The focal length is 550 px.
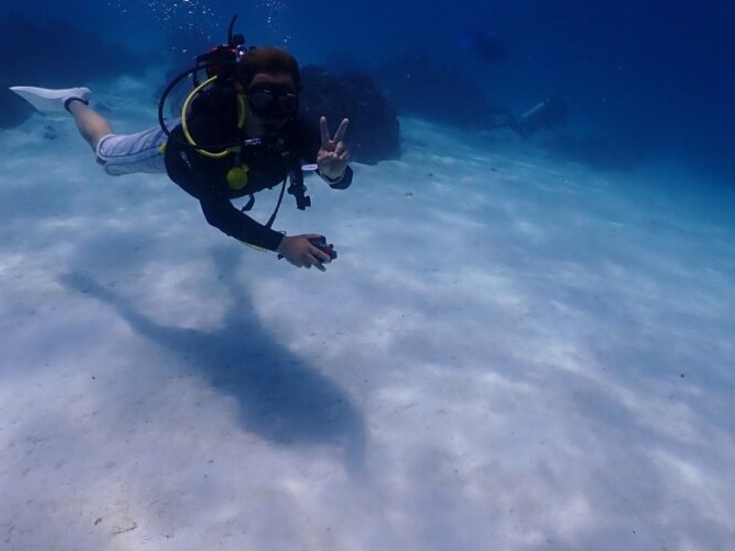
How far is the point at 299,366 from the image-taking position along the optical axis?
4515 mm

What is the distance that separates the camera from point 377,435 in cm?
389

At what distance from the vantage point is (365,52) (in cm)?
3597

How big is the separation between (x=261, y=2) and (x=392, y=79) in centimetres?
5975

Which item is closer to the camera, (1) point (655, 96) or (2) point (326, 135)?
(2) point (326, 135)

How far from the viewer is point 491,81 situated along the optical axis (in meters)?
41.4

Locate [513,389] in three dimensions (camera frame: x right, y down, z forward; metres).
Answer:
(1.23, 0.95, 4.57)

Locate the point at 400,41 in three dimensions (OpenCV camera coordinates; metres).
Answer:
(3.14, -22.02, 50.22)

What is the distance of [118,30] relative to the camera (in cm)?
4015

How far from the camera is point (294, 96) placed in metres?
3.67

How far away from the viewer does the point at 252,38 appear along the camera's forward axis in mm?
41646

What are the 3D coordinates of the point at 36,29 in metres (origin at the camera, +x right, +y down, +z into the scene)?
(-11.04, -8.30, 18.78)

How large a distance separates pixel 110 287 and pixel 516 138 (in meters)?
19.6

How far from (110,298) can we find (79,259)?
38.8 inches

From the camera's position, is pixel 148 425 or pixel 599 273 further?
pixel 599 273

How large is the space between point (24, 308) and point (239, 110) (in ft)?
9.05

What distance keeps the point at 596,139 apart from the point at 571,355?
23978mm

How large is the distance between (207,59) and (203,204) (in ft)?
3.21

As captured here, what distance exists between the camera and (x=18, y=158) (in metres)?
9.15

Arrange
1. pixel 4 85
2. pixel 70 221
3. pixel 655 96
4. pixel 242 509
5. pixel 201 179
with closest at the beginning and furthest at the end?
pixel 242 509 → pixel 201 179 → pixel 70 221 → pixel 4 85 → pixel 655 96

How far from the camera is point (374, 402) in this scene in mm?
4207

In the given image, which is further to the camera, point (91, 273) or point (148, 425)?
point (91, 273)

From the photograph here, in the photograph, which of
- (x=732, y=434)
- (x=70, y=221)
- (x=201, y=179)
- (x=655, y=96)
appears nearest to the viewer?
(x=201, y=179)
